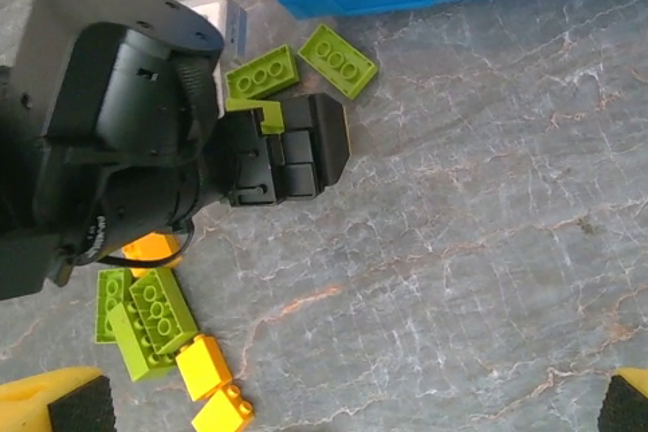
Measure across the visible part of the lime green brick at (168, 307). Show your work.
Actual size ~ 3.9 cm
Endpoints: (142, 320), (184, 301)
Apparent size = sqrt((184 - 142)**2 + (320 - 301)**2) = 46 px
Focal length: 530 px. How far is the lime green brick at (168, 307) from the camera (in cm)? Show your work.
Distance from the camera = focal length * actual size / apparent size = 530 * 3.9 / 46 = 44.9 cm
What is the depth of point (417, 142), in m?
0.383
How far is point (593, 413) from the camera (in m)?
0.306
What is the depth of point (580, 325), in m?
0.318
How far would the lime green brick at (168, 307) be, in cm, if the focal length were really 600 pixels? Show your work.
Distance from the camera = focal length * actual size / apparent size = 600 * 3.9 / 46 = 50.9 cm
